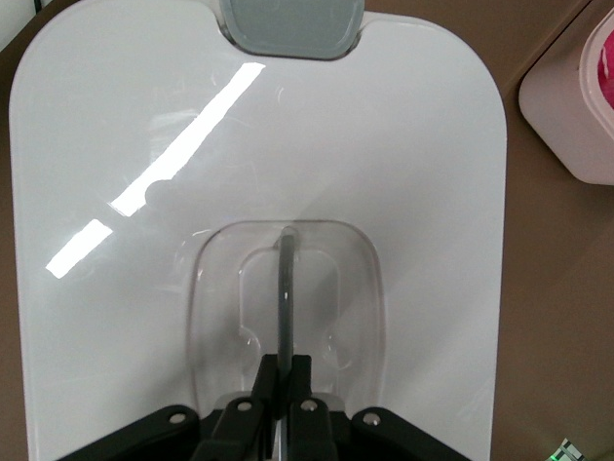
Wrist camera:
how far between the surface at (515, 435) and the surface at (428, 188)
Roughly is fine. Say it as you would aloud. fifty-nine centimetres
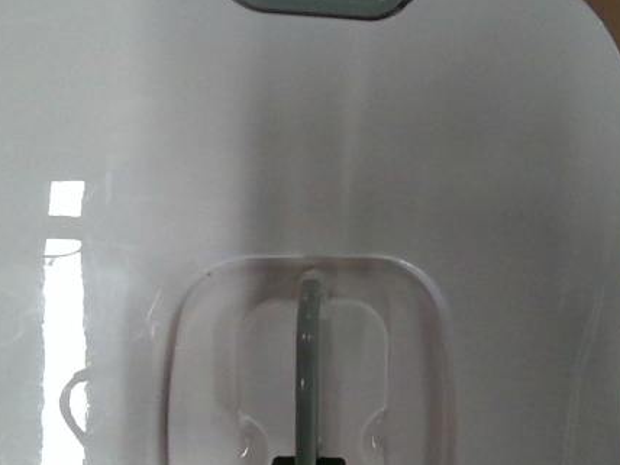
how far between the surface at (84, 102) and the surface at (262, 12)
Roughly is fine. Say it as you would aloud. six centimetres
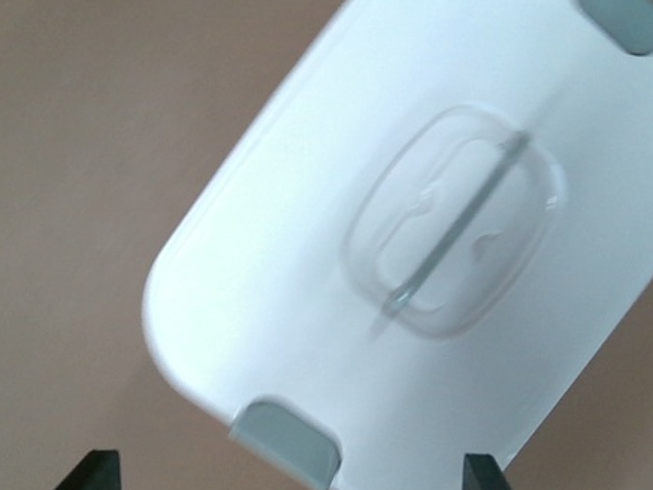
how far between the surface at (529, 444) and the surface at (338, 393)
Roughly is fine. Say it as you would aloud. twenty-six centimetres
